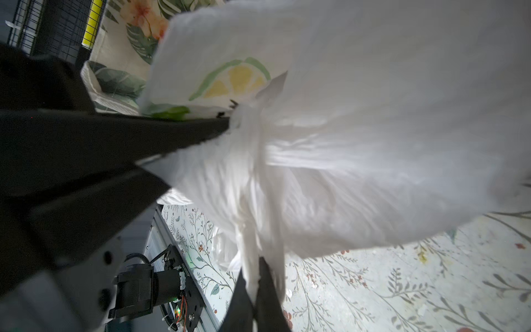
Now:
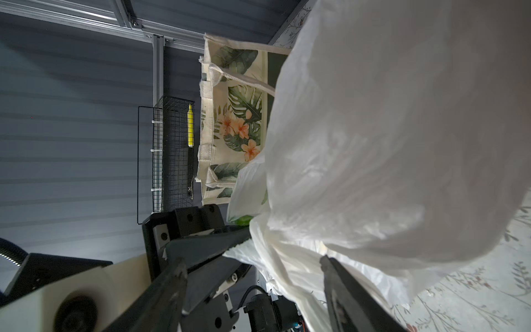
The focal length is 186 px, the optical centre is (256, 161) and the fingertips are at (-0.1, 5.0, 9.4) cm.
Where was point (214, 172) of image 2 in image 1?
[96, 76]
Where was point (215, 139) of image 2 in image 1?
[110, 18]
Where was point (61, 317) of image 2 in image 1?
out of view
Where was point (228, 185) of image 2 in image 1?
[117, 108]
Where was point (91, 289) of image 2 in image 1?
out of view
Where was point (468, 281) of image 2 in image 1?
[350, 278]
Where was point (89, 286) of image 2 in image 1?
out of view
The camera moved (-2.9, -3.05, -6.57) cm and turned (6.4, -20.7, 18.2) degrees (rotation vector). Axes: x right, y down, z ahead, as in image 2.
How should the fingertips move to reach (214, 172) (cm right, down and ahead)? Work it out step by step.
Match in image 1: (96, 76)
Lens distortion: small
Corrected for the turn = (96, 76) rotated by (-6.4, 20.7, -18.2) degrees = (180, 146)
Disparity in x = 180 - 214 = -34 px
Pixels from centre = 180 - 256 = -76 px
Depth = (focal length * move right - pixels from centre * move ahead) / disparity = (186 * (-2.9) - (-76) * (-6.57)) / (-34) = (-539.4 - 499.32) / (-34) = -1038.72 / (-34) = 30.6 cm
Right of the camera ≈ -6.8 cm
Down from the camera ≈ 1.6 cm
Offset = (right, down, depth) - fingertips = (-6.8, 1.6, 30.6) - (-0.1, 5.0, 9.4) = (-6.7, -3.4, 21.2) cm
Is that point where the fingertips would close? no
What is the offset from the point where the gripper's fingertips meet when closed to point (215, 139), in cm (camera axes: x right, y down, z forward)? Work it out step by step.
Match in image 1: (110, 18)
Lens distortion: small
Corrected for the turn = (110, 18) rotated by (-6.4, 20.7, -18.2) degrees = (178, 102)
Disparity in x = 178 - 215 = -37 px
Pixels from centre = 178 - 256 = -78 px
Depth = (focal length * move right - pixels from centre * move ahead) / disparity = (186 * (-2.9) - (-78) * (-6.57)) / (-37) = (-539.4 - 512.46) / (-37) = -1051.86 / (-37) = 28.4 cm
Right of the camera ≈ -6.1 cm
Down from the camera ≈ -3.2 cm
Offset = (right, down, depth) - fingertips = (-6.1, -3.2, 28.4) - (-0.1, 5.0, 9.4) = (-6.0, -8.2, 19.0) cm
Is that point where the fingertips would close? no
